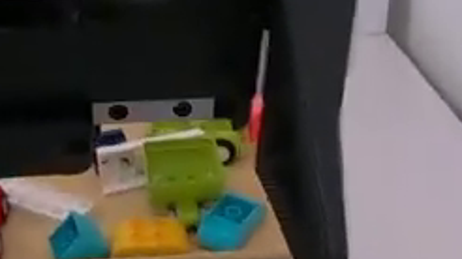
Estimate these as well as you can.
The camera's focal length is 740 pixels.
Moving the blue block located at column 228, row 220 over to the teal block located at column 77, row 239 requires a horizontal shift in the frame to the left.
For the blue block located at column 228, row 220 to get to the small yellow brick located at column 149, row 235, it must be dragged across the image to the left.
